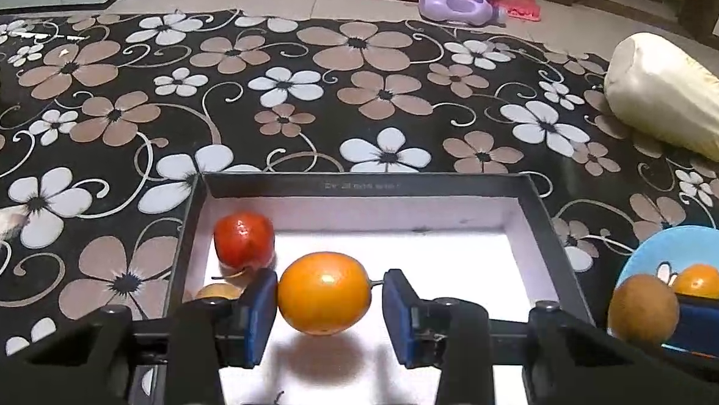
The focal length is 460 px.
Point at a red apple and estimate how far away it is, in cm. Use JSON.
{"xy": [244, 241], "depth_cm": 20.9}
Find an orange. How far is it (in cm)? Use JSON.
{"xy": [324, 293], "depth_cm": 14.8}
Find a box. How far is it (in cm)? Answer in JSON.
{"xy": [552, 243], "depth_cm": 20.4}
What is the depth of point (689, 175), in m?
0.313
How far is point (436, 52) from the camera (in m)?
0.418
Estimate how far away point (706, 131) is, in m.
0.301
